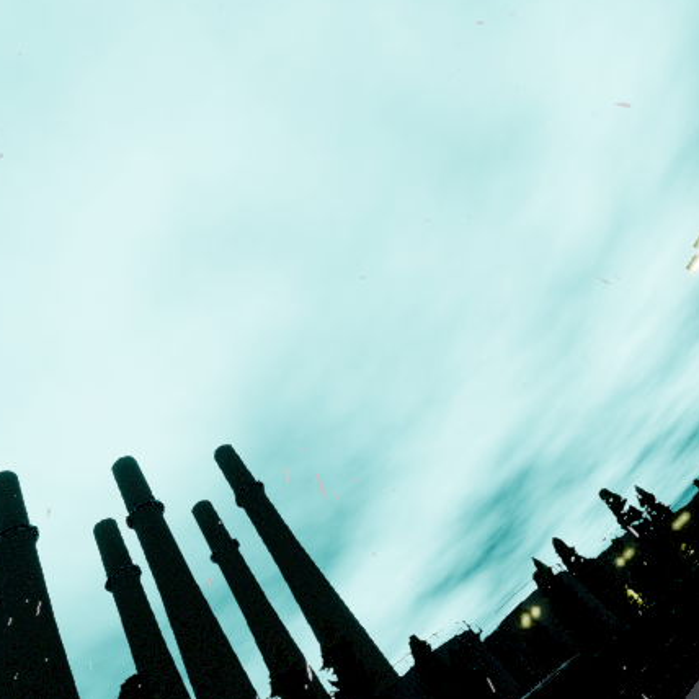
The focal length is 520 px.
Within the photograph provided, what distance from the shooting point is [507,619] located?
67.0m

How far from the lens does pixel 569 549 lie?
82088 millimetres

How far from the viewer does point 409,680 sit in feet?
168

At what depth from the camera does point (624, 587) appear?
63.7 meters

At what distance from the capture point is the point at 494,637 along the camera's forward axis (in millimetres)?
66992

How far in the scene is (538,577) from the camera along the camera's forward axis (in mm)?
62456

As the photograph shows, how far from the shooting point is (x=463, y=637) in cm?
5600
